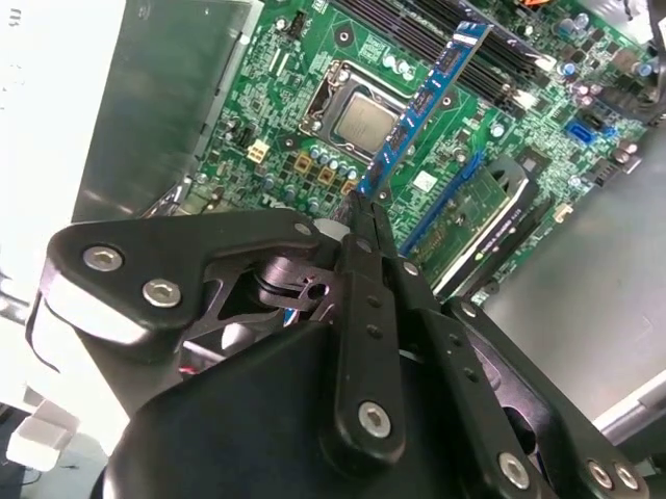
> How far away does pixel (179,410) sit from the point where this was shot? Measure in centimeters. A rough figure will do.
6 centimeters
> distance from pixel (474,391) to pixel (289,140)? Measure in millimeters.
229 millimeters
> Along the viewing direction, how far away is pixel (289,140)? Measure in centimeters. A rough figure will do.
28 centimeters
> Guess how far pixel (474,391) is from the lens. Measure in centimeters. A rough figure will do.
8 centimeters
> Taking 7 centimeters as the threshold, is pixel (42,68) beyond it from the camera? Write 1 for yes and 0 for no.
1
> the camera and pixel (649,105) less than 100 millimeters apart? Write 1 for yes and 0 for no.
0
